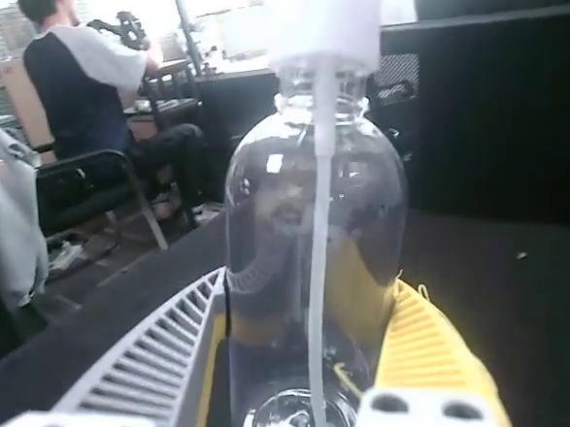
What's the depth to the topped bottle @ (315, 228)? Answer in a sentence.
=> I'd say 9.2 cm.
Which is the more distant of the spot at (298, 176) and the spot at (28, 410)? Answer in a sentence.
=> That's the spot at (28, 410).
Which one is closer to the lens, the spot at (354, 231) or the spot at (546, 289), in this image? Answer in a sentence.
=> The spot at (354, 231) is closer to the camera.
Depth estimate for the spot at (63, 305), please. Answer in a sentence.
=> The camera is 172.1 cm from the spot at (63, 305).
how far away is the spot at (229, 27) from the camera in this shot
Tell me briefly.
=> 258.3 cm.
